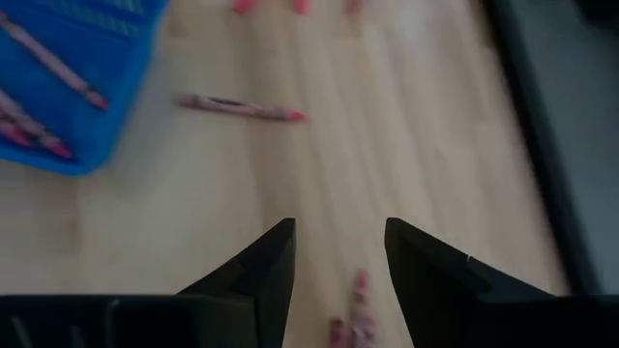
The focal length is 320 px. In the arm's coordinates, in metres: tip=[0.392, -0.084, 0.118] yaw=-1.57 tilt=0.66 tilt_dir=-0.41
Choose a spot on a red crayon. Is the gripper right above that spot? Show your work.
Red crayon: pixel (190, 101)
Spot straight below the gripper: (276, 241)
Offset right in the picture ≈ -0.067 m
Offset up in the picture ≈ 0.097 m
Picture right, in the arm's axes = (cos(yaw), sin(yaw)) = (cos(-1.57), sin(-1.57)) = (0.001, -1.000)
Picture up, in the arm's axes = (-sin(yaw), cos(yaw)) = (1.000, 0.001)
Move = offset right * picture right + offset up * picture up = -0.067 * (0.001, -1.000) + 0.097 * (1.000, 0.001) = (0.097, 0.067) m
New position = tip + move = (0.392, -0.084) + (0.097, 0.067) = (0.489, -0.017) m
Length of the move = sqrt(0.097^2 + 0.067^2) = 0.118 m
Lined up (within 0.02 m)? 0.118 >= 0.02, so no
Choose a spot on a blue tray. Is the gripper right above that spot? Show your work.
Blue tray: pixel (98, 33)
Spot straight below the gripper: (276, 241)
Offset right in the picture ≈ -0.129 m
Offset up in the picture ≈ 0.134 m
Picture right, in the arm's axes = (cos(yaw), sin(yaw)) = (cos(-1.57), sin(-1.57)) = (0.001, -1.000)
Picture up, in the arm's axes = (-sin(yaw), cos(yaw)) = (1.000, 0.001)
Move = offset right * picture right + offset up * picture up = -0.129 * (0.001, -1.000) + 0.134 * (1.000, 0.001) = (0.134, 0.129) m
New position = tip + move = (0.392, -0.084) + (0.134, 0.129) = (0.526, 0.045) m
Length of the move = sqrt(0.134^2 + 0.129^2) = 0.186 m
Lined up (within 0.02 m)? 0.186 >= 0.02, so no
